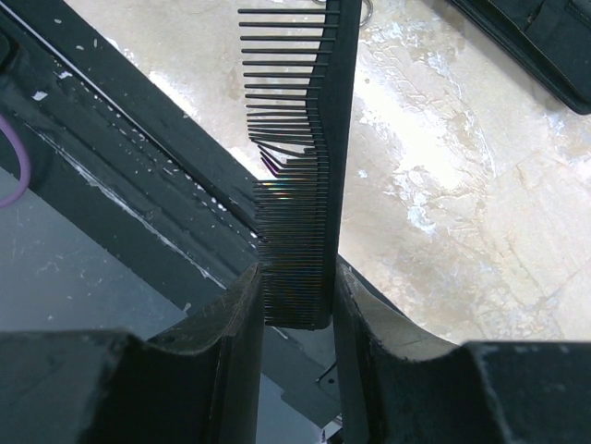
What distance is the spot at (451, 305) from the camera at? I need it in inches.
15.0
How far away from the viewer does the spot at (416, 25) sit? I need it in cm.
30.2
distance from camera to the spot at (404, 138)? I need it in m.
0.330
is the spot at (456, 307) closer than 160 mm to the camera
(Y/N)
N
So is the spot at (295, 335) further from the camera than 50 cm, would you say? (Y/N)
N
